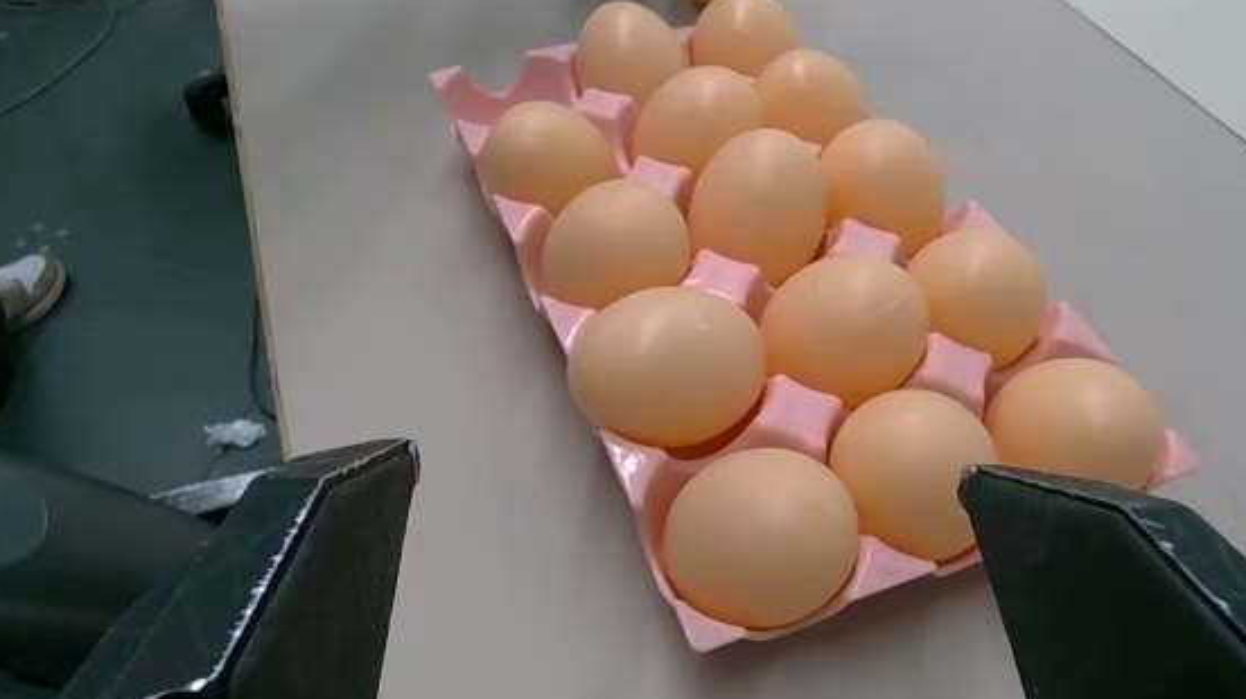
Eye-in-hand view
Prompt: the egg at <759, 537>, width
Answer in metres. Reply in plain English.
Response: The real width of the egg at <759, 537> is roughly 0.043 m.

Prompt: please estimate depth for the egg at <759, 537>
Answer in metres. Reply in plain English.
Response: In camera coordinates, the egg at <759, 537> has a depth of 0.189 m.

